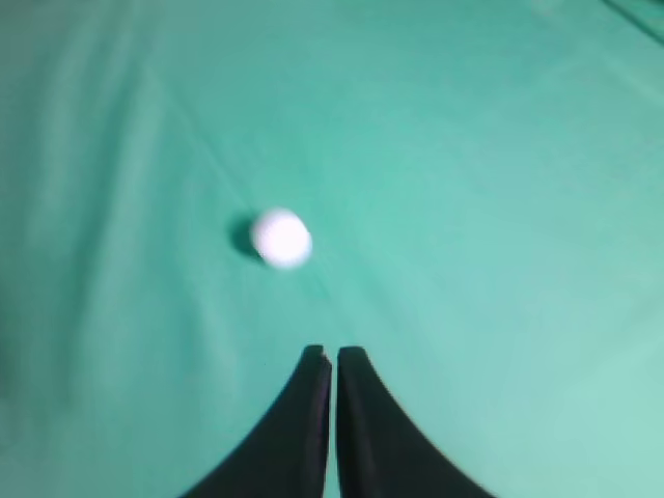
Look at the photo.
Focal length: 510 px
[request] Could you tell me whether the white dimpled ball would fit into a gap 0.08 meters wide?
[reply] Yep
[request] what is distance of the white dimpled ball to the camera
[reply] 0.386 meters
